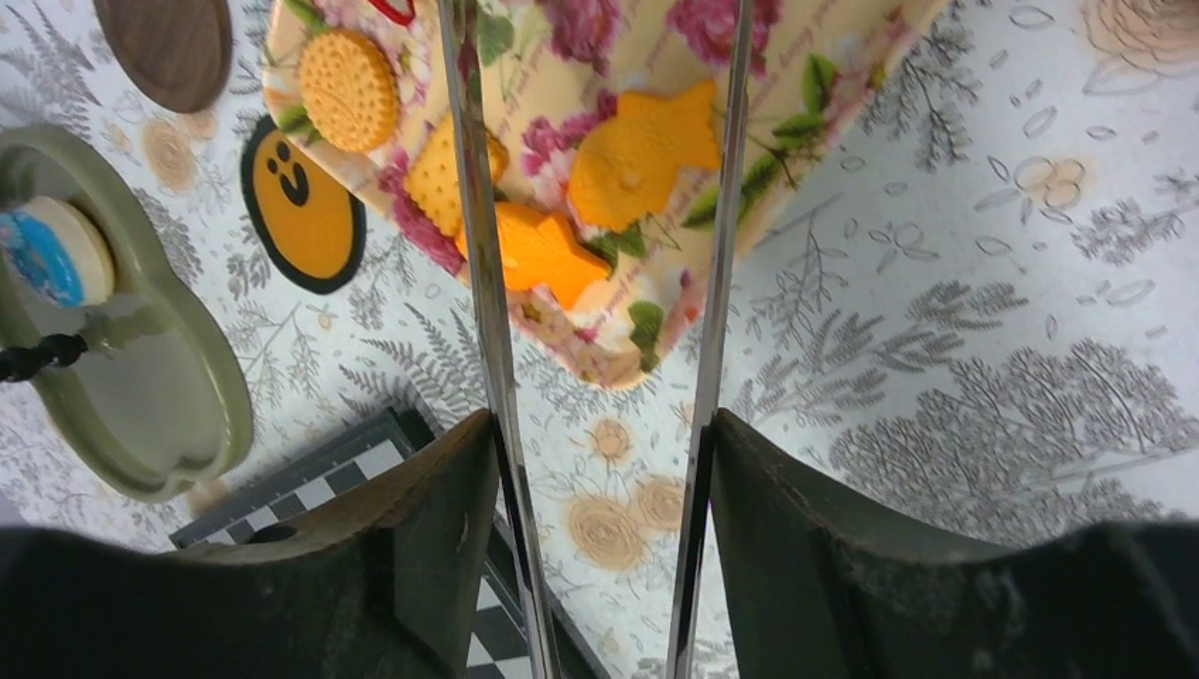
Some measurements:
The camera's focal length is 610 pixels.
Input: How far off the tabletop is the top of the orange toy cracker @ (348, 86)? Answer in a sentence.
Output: Measured up from the tabletop, the highest point of the orange toy cracker @ (348, 86) is at 16 millimetres.
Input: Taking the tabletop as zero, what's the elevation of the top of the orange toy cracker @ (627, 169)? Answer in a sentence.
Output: The top of the orange toy cracker @ (627, 169) is 24 millimetres above the tabletop.
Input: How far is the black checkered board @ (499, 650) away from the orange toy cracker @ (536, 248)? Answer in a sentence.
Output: A string stretched from the black checkered board @ (499, 650) to the orange toy cracker @ (536, 248) would measure 238 millimetres.
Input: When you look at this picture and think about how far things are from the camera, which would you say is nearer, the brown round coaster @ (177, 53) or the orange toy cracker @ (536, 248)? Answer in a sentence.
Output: Of the orange toy cracker @ (536, 248) and the brown round coaster @ (177, 53), the one nearer the lens is the orange toy cracker.
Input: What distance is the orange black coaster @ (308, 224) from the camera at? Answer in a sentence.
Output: The distance from the camera to the orange black coaster @ (308, 224) is 305 millimetres.
